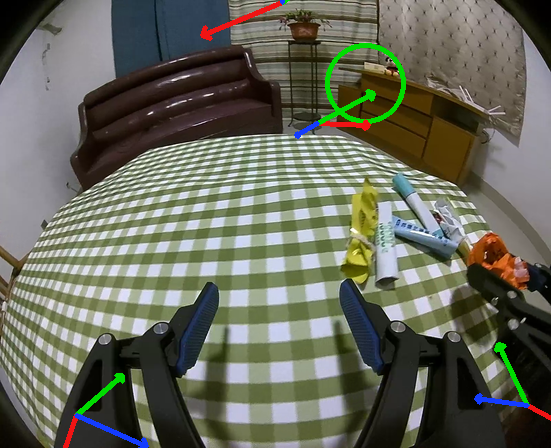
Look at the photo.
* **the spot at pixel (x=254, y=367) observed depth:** 0.4 feet
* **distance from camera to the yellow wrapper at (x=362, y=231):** 0.5 feet
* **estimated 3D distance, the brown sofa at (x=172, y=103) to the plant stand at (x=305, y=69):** 4.2 feet
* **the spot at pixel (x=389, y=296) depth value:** 0.5 feet
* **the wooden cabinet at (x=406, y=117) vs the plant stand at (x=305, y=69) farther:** the plant stand
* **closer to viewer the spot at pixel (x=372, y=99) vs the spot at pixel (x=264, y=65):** the spot at pixel (x=372, y=99)
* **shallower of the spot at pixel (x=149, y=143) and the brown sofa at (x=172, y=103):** the spot at pixel (x=149, y=143)
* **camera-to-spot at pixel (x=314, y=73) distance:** 5.4 feet
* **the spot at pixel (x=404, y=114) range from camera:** 3.9 feet
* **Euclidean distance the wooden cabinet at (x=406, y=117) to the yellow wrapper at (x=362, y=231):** 5.2 feet
